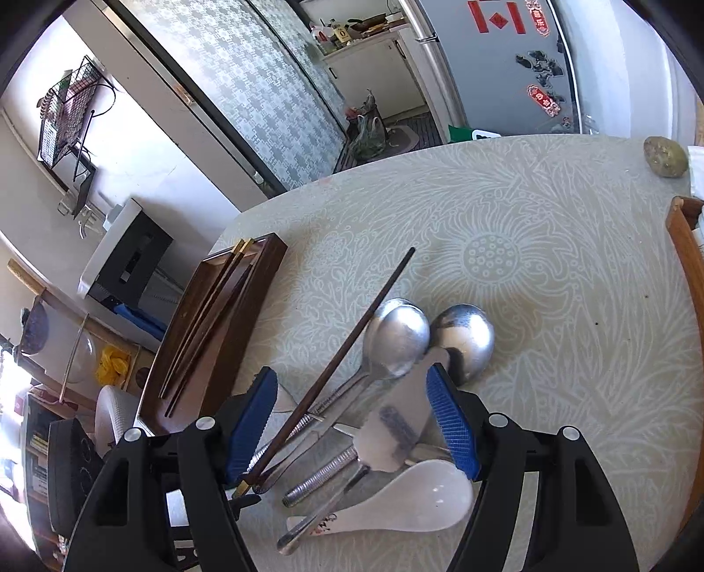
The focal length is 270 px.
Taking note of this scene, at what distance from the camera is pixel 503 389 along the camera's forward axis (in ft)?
0.434

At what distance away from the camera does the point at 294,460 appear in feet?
0.552

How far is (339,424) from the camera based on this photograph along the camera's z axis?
17.0 centimetres

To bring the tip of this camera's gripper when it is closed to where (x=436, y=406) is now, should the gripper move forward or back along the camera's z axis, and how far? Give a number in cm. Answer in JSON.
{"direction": "back", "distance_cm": 2.8}

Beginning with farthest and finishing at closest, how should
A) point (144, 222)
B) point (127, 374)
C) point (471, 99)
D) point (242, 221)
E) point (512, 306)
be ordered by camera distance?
point (127, 374)
point (144, 222)
point (471, 99)
point (242, 221)
point (512, 306)

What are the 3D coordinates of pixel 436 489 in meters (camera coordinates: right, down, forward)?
(0.047, 0.107, 0.117)

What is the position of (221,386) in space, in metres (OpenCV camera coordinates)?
(-0.123, 0.086, 0.226)

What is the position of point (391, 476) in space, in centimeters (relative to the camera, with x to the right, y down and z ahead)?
(2.4, 10.8, 13.5)

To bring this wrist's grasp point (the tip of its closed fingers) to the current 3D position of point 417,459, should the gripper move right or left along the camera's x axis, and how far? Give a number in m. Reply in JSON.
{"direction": "right", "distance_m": 0.037}

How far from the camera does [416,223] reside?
0.238m

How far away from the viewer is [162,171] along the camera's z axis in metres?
0.593

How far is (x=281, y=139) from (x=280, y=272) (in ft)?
3.186

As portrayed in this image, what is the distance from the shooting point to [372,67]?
1374mm

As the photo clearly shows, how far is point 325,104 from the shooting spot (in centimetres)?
138.6

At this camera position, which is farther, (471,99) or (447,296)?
(471,99)

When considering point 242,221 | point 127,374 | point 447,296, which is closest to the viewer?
point 447,296

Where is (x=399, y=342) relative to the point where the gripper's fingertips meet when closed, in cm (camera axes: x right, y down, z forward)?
(2.8, -0.9, 3.0)

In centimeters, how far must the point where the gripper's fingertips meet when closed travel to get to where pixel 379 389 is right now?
5.3

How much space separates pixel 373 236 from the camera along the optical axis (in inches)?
10.09

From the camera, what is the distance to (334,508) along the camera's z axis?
0.136 meters

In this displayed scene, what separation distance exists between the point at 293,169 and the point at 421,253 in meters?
1.018

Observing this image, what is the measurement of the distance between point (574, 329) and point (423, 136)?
66.27 inches

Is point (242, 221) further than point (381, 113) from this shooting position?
No

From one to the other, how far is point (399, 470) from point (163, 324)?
108.5 cm

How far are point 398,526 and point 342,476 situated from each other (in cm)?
5.1

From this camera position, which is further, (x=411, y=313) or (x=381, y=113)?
(x=381, y=113)

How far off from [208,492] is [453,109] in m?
0.834
